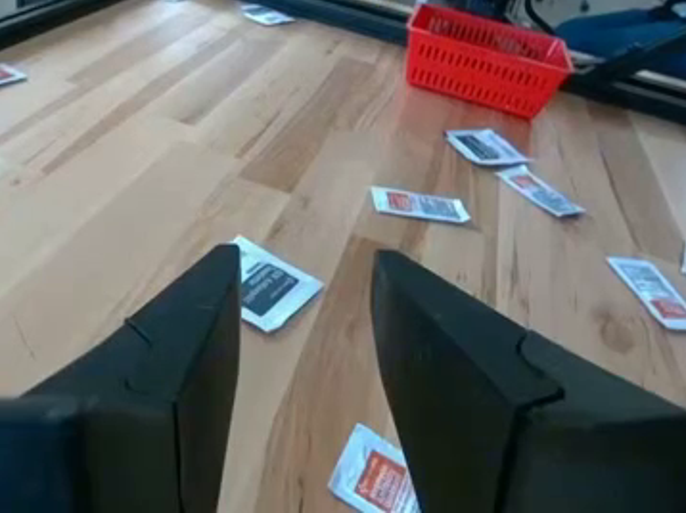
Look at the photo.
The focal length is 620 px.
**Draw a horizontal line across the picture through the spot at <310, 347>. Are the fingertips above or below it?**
In the picture, the fingertips are above the spot at <310, 347>.

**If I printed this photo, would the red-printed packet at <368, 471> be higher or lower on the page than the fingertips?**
In the photo, the red-printed packet at <368, 471> appears lower than the fingertips.

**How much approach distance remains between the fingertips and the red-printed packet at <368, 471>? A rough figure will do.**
Around 4 in to go.

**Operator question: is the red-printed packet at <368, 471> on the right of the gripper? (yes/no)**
yes

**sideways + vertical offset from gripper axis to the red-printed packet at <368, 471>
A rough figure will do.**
It's 1 in to the right and 5 in down.

